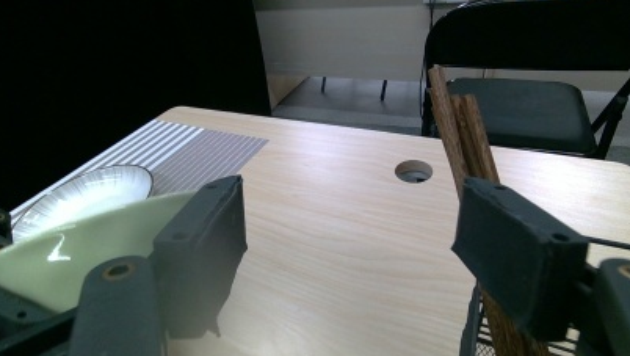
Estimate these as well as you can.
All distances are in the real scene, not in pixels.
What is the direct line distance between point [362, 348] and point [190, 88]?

1779 mm

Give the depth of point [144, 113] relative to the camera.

1658 mm

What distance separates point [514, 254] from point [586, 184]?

417 mm

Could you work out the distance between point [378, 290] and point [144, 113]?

1654 mm

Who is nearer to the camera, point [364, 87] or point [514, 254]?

point [514, 254]

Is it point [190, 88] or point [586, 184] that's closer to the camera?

point [586, 184]

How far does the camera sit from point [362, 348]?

287 mm

